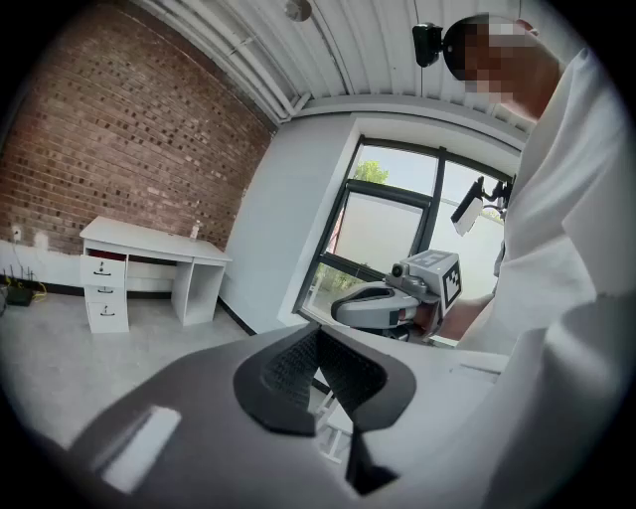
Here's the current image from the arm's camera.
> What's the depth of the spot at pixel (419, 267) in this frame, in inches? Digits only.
7.5
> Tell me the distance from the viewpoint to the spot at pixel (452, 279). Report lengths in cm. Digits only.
16.7
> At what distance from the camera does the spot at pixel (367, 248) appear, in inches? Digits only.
55.7
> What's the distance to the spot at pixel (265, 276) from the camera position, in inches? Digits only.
56.3
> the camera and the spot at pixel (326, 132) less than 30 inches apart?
No.
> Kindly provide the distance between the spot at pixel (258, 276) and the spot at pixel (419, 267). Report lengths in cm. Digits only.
149.6
